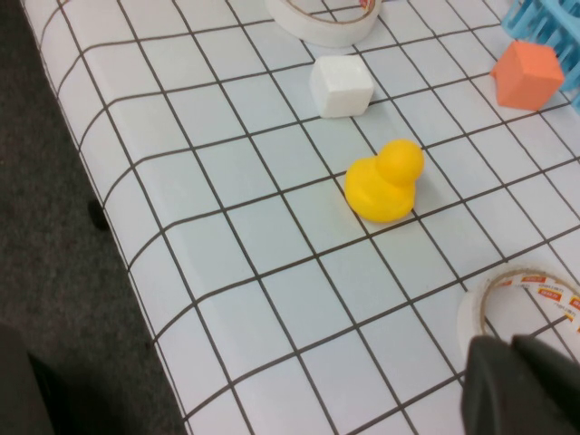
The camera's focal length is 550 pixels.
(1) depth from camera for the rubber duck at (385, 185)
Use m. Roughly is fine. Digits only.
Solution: 0.35
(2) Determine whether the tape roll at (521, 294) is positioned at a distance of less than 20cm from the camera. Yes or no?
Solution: no
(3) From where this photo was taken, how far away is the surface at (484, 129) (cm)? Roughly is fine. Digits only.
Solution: 45
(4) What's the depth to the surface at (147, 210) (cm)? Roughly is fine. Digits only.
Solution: 34
